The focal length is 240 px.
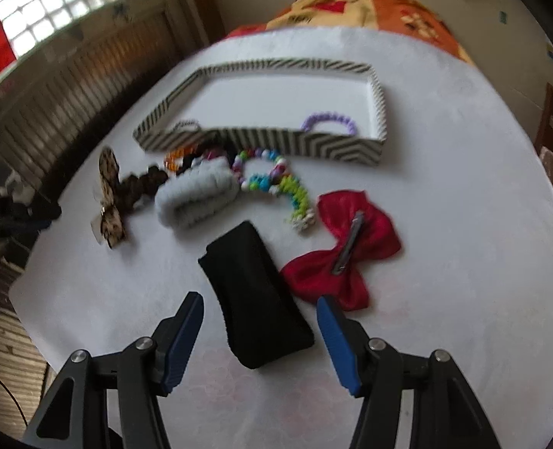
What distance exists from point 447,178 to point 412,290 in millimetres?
148

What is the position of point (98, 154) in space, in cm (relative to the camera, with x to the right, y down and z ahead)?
(-33.4, -14.1, 34.0)

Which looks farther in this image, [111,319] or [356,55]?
[356,55]

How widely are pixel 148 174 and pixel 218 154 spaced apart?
0.09 m

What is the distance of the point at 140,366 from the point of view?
0.187ft

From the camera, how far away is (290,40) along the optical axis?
0.39 meters

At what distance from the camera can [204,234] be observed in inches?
8.43

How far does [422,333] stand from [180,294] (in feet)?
0.67

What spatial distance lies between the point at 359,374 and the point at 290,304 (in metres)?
0.09

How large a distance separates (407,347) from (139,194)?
0.982ft

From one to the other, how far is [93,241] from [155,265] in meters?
0.12

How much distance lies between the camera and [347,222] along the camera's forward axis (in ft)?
0.61

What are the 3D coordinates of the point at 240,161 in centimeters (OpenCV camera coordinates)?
(-3.9, -7.0, 25.1)

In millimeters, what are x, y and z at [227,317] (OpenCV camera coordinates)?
(-32, 62, 147)

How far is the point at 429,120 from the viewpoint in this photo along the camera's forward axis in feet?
0.89

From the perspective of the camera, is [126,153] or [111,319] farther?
[126,153]

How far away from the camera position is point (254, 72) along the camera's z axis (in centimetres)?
37.4

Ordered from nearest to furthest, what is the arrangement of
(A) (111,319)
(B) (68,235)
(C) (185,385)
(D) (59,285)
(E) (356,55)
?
(C) (185,385) → (A) (111,319) → (D) (59,285) → (B) (68,235) → (E) (356,55)

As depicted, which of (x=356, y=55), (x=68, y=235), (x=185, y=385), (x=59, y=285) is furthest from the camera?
(x=356, y=55)

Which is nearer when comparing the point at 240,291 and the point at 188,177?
the point at 240,291

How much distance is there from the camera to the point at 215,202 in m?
0.21

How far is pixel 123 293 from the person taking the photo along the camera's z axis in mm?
191

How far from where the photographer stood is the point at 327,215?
197 mm
